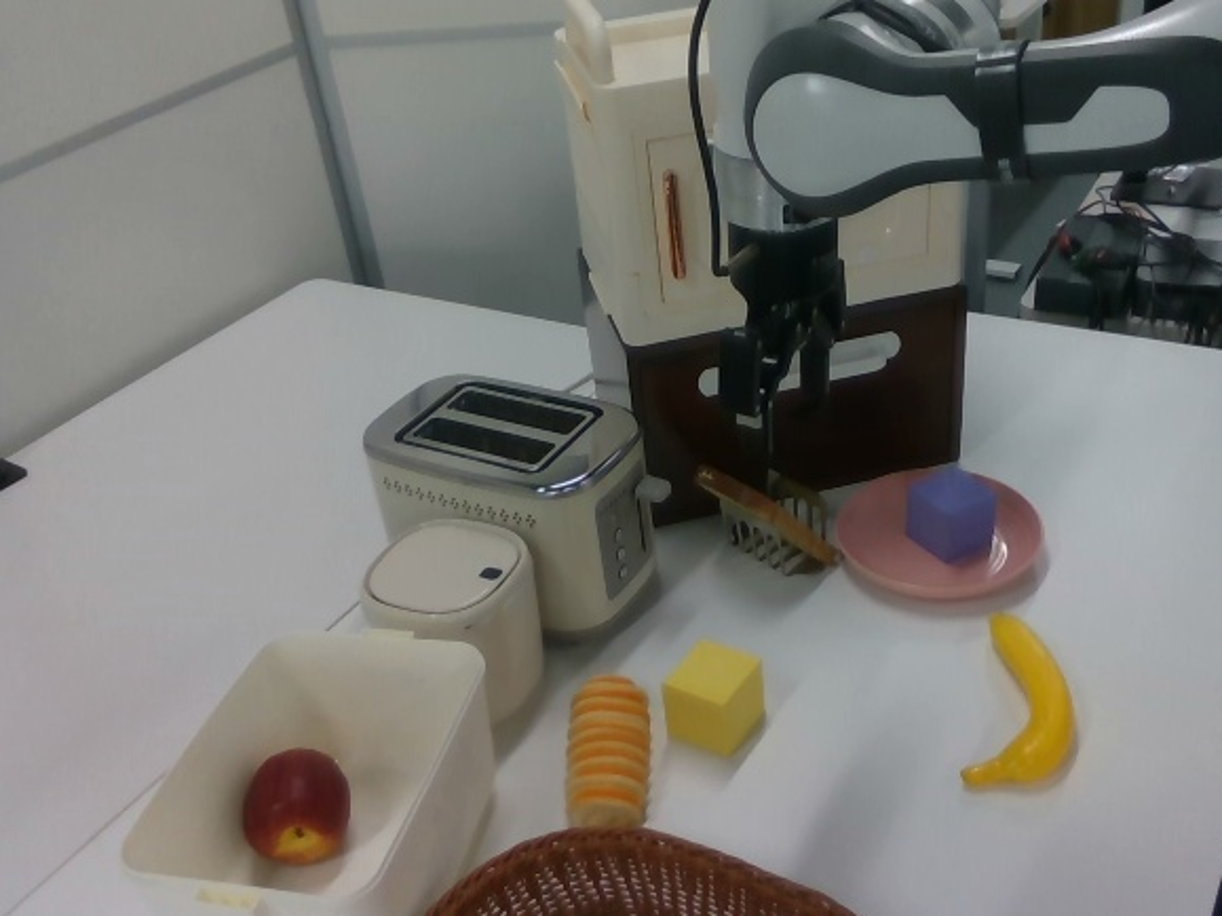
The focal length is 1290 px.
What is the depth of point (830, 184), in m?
0.682
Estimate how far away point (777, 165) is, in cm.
69.0
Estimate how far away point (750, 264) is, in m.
0.854
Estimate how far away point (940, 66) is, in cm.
63.7
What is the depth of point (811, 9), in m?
0.750
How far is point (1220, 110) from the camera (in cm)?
58.9
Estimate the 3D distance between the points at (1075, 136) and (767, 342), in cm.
31.1
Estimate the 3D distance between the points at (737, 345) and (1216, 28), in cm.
36.0
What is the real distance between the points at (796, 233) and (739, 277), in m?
0.051
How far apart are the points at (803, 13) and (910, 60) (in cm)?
12.5
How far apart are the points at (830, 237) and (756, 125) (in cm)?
17.6
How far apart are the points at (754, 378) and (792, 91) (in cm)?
24.0
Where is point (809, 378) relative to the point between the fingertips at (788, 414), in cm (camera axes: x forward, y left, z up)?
2.9, -1.9, 2.8
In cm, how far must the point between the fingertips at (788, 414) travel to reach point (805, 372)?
4.5
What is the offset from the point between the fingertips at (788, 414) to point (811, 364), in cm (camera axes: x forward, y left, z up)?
2.0, -1.9, 3.9
